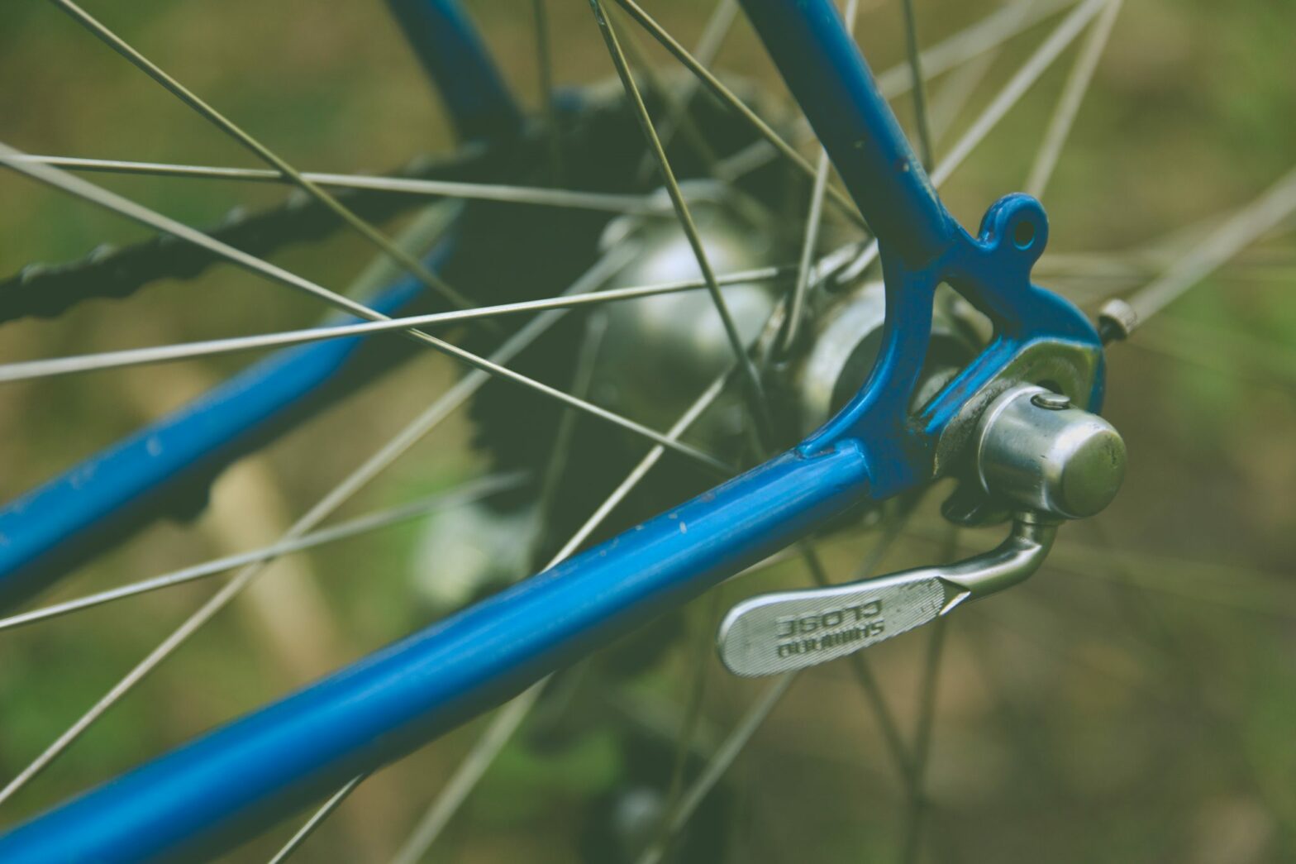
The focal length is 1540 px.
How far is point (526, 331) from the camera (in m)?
0.271
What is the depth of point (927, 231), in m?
0.221
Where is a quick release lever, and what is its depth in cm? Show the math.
Pixel: (885, 608)
Edge pixels: (737, 674), (1115, 432)
Span in the image = sqrt((1115 - 737)^2 + (674 - 432)^2) = 449 px
Actual span: about 6.4 cm
Depth = focal length * actual span / span in the image = 1540 * 6.4 / 449 = 22.0 cm
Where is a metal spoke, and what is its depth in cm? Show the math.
Pixel: (369, 184)
Edge pixels: (22, 159), (659, 210)
Span in the image = sqrt((659 - 22)^2 + (210 - 159)^2) = 639 px
Actual span: about 10.8 cm
Depth = focal length * actual span / span in the image = 1540 * 10.8 / 639 = 26.0 cm
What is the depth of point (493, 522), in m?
0.300
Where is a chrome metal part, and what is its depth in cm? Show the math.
Pixel: (873, 606)
Edge pixels: (722, 656), (1051, 544)
Span in the image = sqrt((1051 - 722)^2 + (656 - 544)^2) = 348 px
Actual span: about 4.9 cm
Depth = focal length * actual span / span in the image = 1540 * 4.9 / 348 = 21.7 cm
